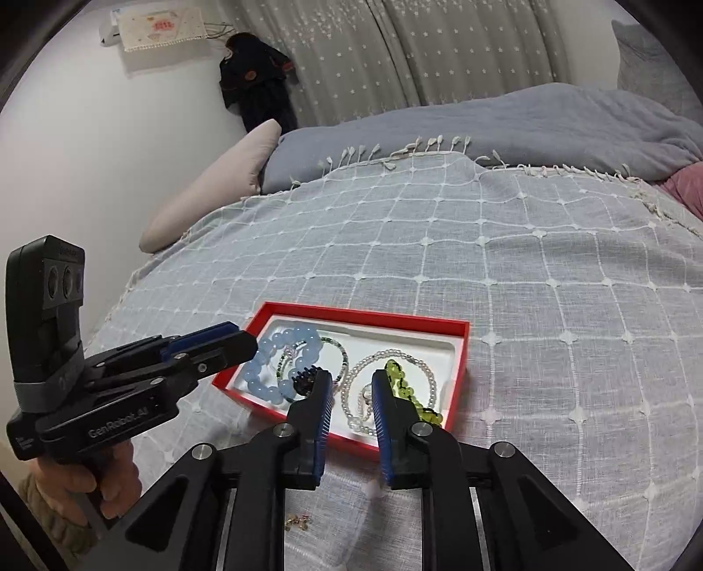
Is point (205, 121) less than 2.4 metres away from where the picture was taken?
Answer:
yes
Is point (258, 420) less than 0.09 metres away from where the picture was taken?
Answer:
no
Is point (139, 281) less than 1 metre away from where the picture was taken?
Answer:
yes
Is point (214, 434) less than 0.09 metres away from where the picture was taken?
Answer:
no
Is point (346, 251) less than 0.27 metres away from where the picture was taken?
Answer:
no
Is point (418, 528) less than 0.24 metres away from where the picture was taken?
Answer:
yes
